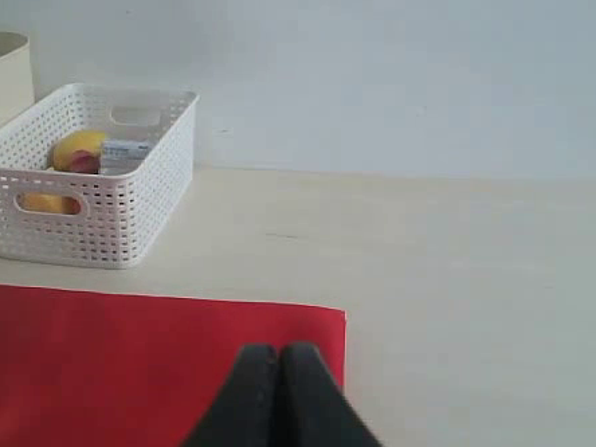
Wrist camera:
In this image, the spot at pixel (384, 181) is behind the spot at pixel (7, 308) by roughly 0.228 m.
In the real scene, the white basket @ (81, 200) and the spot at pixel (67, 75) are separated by 0.237 m, point to point.
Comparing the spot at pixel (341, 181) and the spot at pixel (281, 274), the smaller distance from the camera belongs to the spot at pixel (281, 274).
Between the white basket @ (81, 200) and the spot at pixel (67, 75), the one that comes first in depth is the white basket @ (81, 200).
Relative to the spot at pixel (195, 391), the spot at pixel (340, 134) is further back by 0.279 m.
